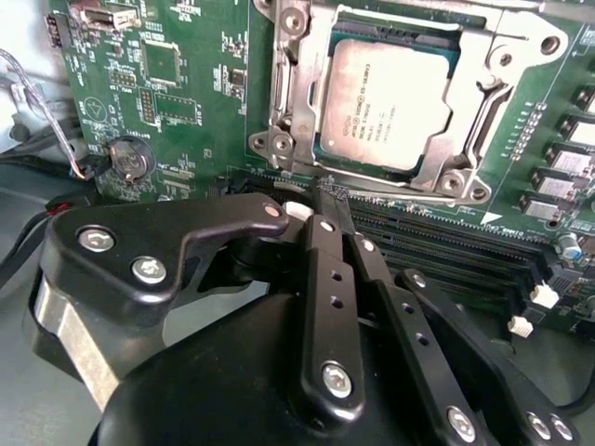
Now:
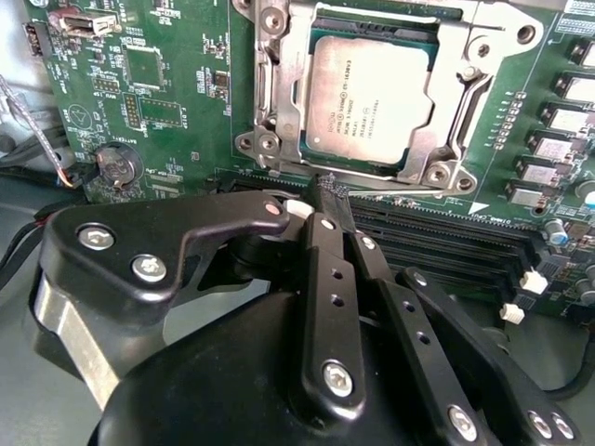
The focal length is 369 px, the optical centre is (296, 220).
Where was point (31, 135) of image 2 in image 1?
[46, 125]
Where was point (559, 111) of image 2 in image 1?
[579, 124]
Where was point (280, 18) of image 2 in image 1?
[300, 19]
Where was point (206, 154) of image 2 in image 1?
[219, 152]
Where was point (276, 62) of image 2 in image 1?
[294, 63]
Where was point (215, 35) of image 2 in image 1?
[234, 34]
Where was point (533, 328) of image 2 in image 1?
[541, 342]
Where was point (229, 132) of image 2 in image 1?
[243, 131]
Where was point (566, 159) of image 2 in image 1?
[584, 173]
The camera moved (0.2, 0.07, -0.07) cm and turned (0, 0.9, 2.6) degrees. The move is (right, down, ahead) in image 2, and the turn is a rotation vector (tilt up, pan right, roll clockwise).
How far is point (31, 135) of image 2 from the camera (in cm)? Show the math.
In image 1: (46, 125)
Lens distortion: small
Without the rotation = (46, 125) rotated by (0, -0.9, -2.6) degrees = (33, 136)
Shift in x = 33 − 31 = 2 px, too small to triangulate
Estimated depth ≈ 21.5 cm
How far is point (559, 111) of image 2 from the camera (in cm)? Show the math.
In image 1: (579, 124)
Lens distortion: small
Without the rotation = (579, 124) rotated by (0, -0.9, -2.6) degrees = (565, 113)
Shift in x = 565 − 559 = 6 px, too small to triangulate
Estimated depth ≈ 12.1 cm
